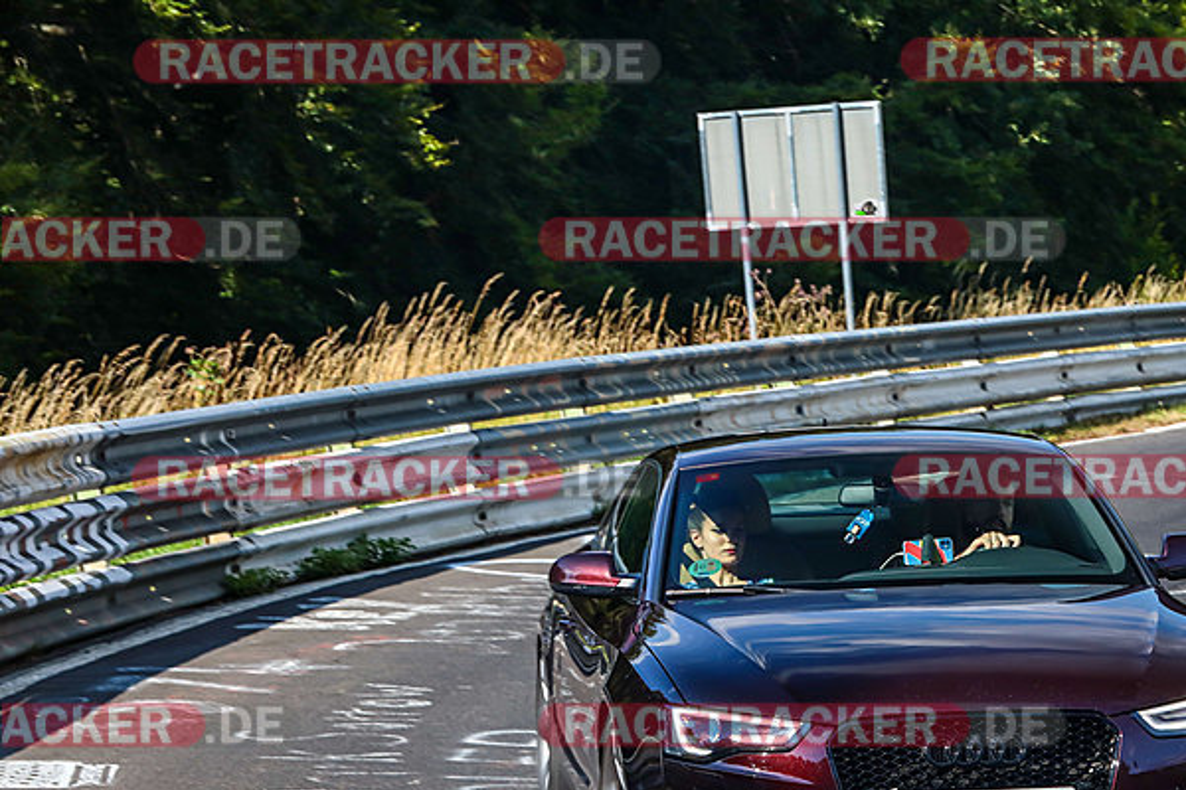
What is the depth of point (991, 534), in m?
15.414
